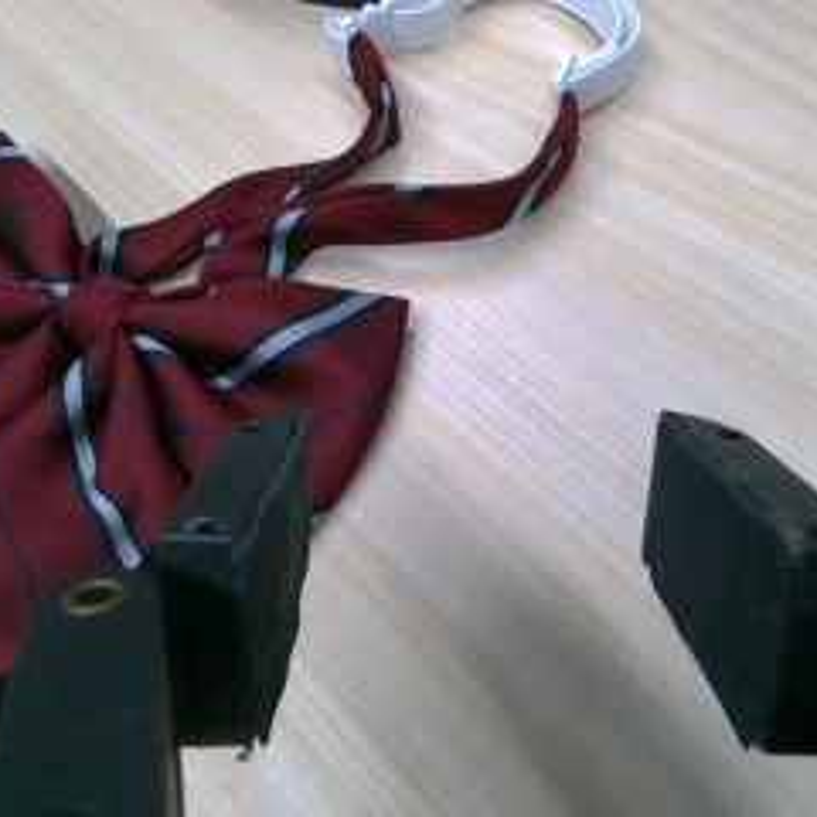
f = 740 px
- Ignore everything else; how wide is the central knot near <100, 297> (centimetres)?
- My estimate is 1.4 cm.
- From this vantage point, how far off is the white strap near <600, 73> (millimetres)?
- The camera is 177 mm from the white strap near <600, 73>.
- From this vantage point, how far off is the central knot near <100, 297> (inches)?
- I'd estimate 6.1 in.
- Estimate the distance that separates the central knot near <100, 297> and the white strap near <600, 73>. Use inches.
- About 5.0 in.
